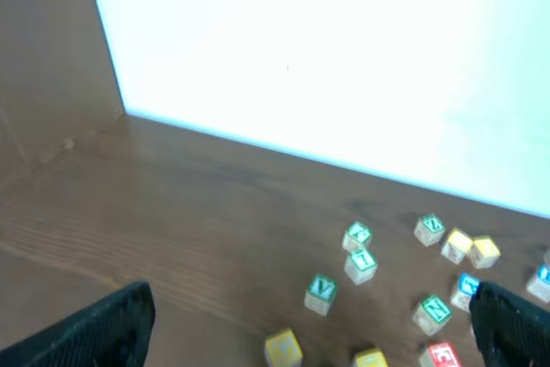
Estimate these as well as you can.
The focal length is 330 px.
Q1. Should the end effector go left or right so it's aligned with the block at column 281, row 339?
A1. left

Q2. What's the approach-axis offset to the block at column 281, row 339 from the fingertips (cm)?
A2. 16.7 cm

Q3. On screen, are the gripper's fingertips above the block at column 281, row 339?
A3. yes

